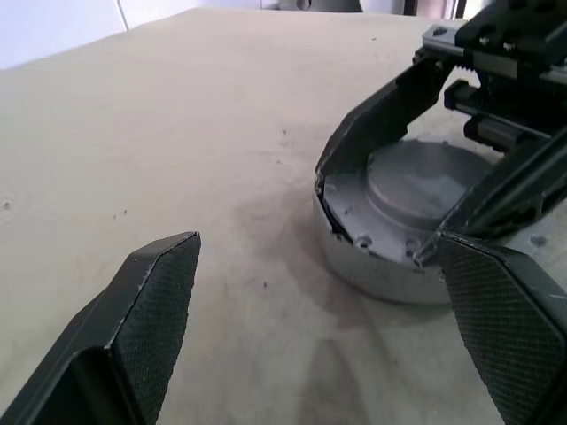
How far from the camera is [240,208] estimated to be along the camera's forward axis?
0.671 feet

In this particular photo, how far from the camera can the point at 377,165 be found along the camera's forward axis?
16.5 cm

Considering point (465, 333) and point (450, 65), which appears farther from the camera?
point (450, 65)

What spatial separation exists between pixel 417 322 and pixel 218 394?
83mm

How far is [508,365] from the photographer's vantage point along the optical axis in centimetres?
6.9

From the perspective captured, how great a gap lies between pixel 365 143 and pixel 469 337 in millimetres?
107

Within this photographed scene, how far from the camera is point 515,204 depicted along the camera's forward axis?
0.348ft

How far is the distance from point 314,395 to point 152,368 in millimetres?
73

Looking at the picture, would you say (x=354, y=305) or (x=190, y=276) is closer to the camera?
(x=190, y=276)

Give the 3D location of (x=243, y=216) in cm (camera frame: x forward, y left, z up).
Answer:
(19.8, 2.3, -0.1)

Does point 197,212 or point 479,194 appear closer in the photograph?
point 479,194

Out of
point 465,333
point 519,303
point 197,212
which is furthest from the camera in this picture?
point 197,212

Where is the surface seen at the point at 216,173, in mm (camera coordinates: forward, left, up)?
(235, 45, 27)

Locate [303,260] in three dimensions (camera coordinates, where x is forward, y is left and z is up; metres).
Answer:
(0.171, -0.010, -0.023)

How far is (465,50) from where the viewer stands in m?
0.141

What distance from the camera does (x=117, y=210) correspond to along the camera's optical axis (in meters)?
0.212

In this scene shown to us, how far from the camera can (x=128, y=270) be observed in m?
0.071

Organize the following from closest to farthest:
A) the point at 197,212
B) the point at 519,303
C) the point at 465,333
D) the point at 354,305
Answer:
1. the point at 519,303
2. the point at 465,333
3. the point at 354,305
4. the point at 197,212

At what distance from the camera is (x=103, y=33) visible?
2.096ft

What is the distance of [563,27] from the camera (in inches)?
4.53

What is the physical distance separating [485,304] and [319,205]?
0.088 metres

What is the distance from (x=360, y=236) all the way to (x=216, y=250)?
77mm

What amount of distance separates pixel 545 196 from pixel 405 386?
0.256 ft
